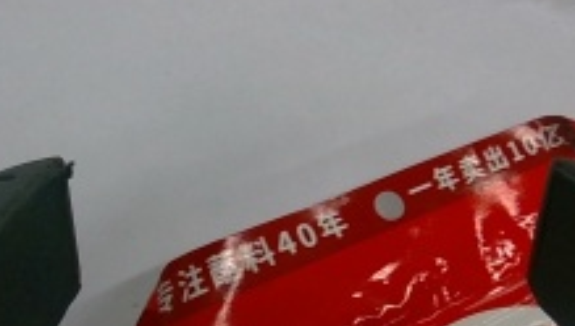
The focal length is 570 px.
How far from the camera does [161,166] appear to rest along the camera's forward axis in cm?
15.8

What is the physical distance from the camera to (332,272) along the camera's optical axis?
0.440ft

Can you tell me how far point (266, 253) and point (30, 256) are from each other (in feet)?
0.19

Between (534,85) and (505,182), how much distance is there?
0.195 feet

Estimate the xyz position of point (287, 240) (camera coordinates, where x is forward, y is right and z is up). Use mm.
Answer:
(134, 0, -18)

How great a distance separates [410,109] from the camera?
0.613 ft

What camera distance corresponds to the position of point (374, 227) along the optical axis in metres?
0.14

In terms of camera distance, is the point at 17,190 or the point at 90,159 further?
the point at 90,159

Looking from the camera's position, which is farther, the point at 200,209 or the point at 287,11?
the point at 287,11

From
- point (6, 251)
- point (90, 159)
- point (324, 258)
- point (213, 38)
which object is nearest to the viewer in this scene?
point (6, 251)

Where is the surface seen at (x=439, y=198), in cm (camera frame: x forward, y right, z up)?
(15.2, 4.0, -1.0)

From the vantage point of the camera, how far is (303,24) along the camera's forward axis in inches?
7.82

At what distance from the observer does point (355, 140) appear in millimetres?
176

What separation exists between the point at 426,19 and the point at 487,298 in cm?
10.9

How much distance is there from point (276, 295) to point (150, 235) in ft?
0.13

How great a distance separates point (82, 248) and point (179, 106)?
0.05m

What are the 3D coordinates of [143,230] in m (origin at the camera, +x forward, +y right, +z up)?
(0.147, -0.038, -0.018)

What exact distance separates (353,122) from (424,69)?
3.6cm

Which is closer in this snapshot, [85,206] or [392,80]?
[85,206]

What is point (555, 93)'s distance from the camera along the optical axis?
203 mm

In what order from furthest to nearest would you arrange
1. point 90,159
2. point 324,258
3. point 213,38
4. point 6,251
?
1. point 213,38
2. point 90,159
3. point 324,258
4. point 6,251

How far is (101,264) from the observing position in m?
0.14

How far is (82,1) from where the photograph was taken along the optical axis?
0.613 ft
